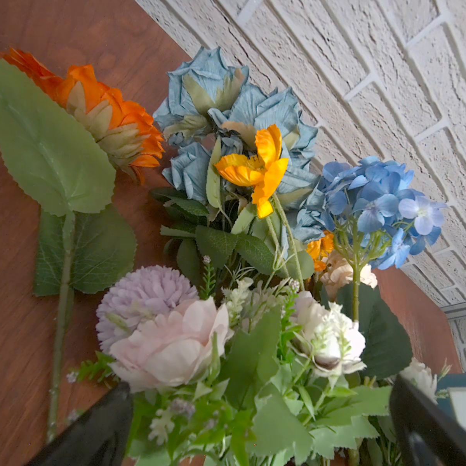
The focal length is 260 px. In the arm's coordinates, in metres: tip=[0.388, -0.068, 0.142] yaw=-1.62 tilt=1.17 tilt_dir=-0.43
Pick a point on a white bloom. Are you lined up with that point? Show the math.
White bloom: pixel (162, 356)
Where the gripper would land if lowered straight down: (210, 399)
Offset right in the picture ≈ -0.020 m
Offset up in the picture ≈ 0.015 m
Picture right, in the arm's axes = (cos(yaw), sin(yaw)) = (cos(-1.62), sin(-1.62)) = (-0.049, -0.999)
Picture up, in the arm's axes = (-sin(yaw), cos(yaw)) = (0.999, -0.049)
Move = offset right · picture right + offset up · picture up = -0.020 · (-0.049, -0.999) + 0.015 · (0.999, -0.049) = (0.016, 0.019) m
New position = tip + move = (0.388, -0.068) + (0.016, 0.019) = (0.404, -0.049) m
Distance to move = √(0.016² + 0.019²) = 0.025 m
Lined up (within 0.02 m)? 0.025 ≥ 0.02, so no
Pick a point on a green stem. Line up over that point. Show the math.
Green stem: pixel (68, 227)
Where the gripper would land if lowered straight down: (210, 399)
Offset right in the picture ≈ -0.072 m
Offset up in the picture ≈ 0.092 m
Picture right, in the arm's axes = (cos(yaw), sin(yaw)) = (cos(-1.62), sin(-1.62)) = (-0.049, -0.999)
Picture up, in the arm's axes = (-sin(yaw), cos(yaw)) = (0.999, -0.049)
Move = offset right · picture right + offset up · picture up = -0.072 · (-0.049, -0.999) + 0.092 · (0.999, -0.049) = (0.095, 0.067) m
New position = tip + move = (0.388, -0.068) + (0.095, 0.067) = (0.483, -0.001) m
Distance to move = √(0.095² + 0.067²) = 0.116 m
Lined up to begin with (within 0.02 m)? 0.116 ≥ 0.02, so no
